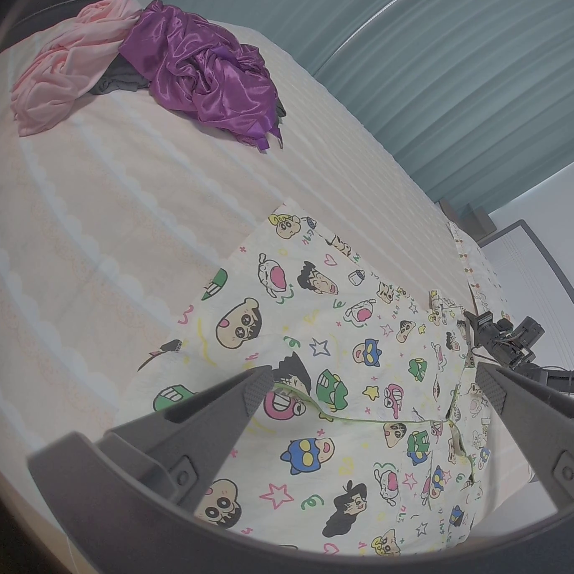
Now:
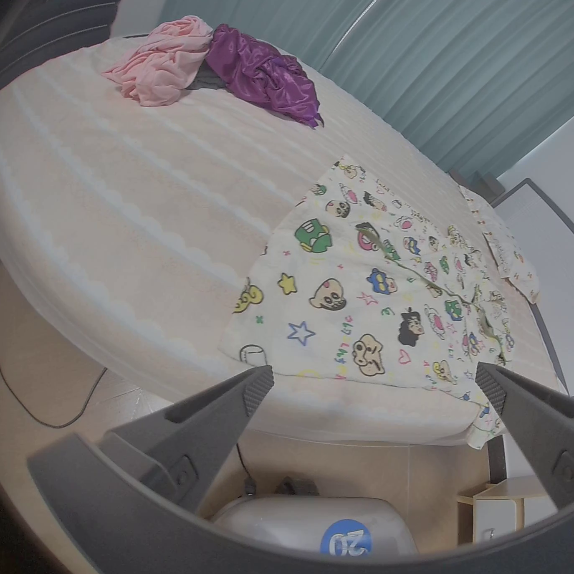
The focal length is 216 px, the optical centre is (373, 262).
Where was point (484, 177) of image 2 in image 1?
[475, 211]
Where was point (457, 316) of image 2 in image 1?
[422, 455]
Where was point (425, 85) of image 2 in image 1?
[427, 105]
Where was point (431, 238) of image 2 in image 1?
[403, 324]
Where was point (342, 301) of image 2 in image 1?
[236, 510]
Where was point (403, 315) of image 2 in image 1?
[339, 500]
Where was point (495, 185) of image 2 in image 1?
[486, 222]
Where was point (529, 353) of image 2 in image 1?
[503, 438]
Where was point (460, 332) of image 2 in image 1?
[422, 479]
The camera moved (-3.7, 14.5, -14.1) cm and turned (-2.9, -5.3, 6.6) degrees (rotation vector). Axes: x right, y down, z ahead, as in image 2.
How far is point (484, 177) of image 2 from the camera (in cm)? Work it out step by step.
Match in image 1: (475, 211)
Lens distortion: too large to triangulate
Depth ≈ 171.4 cm
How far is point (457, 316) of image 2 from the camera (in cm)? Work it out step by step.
Match in image 1: (422, 455)
Lens distortion: too large to triangulate
Depth ≈ 39.5 cm
